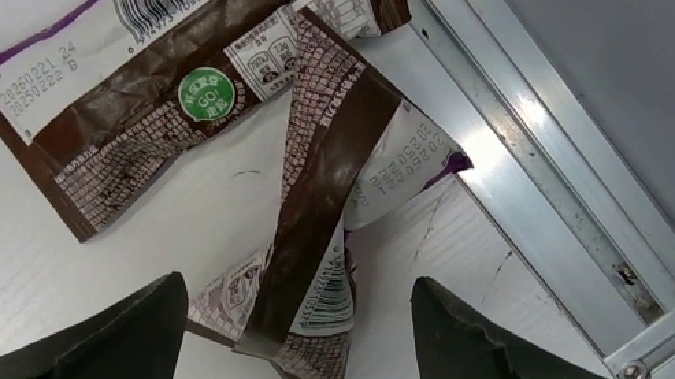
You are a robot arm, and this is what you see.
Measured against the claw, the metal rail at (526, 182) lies right.
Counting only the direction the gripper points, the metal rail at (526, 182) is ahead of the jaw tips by 0.05 meters.
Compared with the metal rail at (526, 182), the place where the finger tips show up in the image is lower.
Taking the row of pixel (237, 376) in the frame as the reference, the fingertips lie above it.
